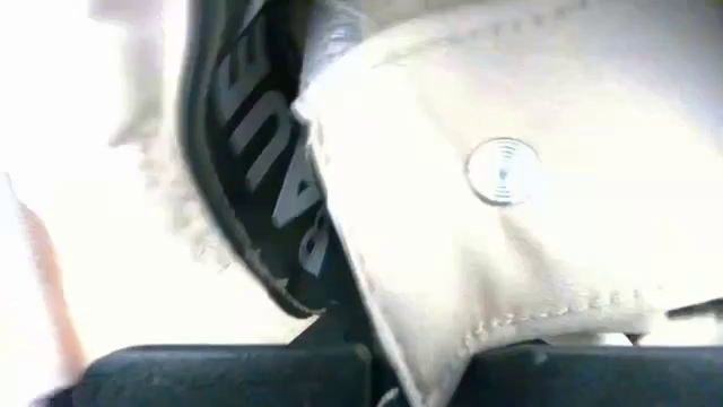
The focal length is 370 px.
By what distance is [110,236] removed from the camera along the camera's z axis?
0.18 meters

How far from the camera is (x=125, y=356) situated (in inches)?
1.34

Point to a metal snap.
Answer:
(503,170)

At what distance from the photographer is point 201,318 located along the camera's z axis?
174 mm

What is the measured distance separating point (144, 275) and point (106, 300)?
0.071 feet

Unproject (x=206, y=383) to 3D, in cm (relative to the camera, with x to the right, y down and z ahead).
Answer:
(-1.5, 1.7, 3.5)

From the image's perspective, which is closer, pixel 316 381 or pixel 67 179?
pixel 316 381

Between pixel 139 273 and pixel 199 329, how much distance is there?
41mm

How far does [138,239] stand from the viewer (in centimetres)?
17.8

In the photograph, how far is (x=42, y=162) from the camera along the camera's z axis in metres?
0.18

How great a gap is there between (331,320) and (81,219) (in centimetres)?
17.8

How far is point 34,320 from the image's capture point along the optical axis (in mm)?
160

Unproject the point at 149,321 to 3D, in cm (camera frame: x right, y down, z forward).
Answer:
(-10.3, 5.5, 17.4)

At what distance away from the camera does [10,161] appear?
17.9 cm

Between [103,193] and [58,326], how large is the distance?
6.4cm

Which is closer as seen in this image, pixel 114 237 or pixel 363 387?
pixel 363 387

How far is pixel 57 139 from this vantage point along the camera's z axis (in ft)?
0.60
